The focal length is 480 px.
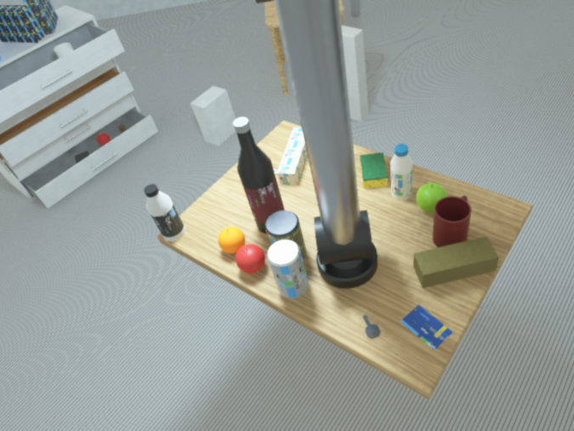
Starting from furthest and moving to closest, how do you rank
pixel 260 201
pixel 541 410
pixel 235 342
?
pixel 235 342, pixel 541 410, pixel 260 201

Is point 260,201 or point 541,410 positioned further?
point 541,410

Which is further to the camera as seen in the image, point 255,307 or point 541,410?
point 255,307

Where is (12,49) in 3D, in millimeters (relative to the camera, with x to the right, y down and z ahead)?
(-1324, -803, 2410)

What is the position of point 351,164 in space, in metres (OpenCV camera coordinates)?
(0.105, -0.083, 0.773)

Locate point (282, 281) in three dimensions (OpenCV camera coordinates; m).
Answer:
(-0.009, 0.133, 0.966)

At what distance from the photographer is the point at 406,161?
1.06 meters

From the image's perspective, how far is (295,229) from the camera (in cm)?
99.7

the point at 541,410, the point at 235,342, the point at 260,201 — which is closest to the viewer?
the point at 260,201

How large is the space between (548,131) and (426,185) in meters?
1.65

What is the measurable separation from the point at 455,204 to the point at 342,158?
38.0 centimetres

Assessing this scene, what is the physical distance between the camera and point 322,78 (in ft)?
2.04

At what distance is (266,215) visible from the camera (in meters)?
1.10

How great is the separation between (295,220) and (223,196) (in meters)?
0.32

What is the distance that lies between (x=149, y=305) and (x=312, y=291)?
1.25m

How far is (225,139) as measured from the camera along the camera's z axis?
275.6cm

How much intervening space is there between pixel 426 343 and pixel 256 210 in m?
0.46

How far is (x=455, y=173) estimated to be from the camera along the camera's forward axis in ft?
7.42

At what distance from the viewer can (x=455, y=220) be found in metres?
1.04

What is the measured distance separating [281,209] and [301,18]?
59.7 centimetres

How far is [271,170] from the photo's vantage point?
1.03 meters

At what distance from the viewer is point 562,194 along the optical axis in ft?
6.75
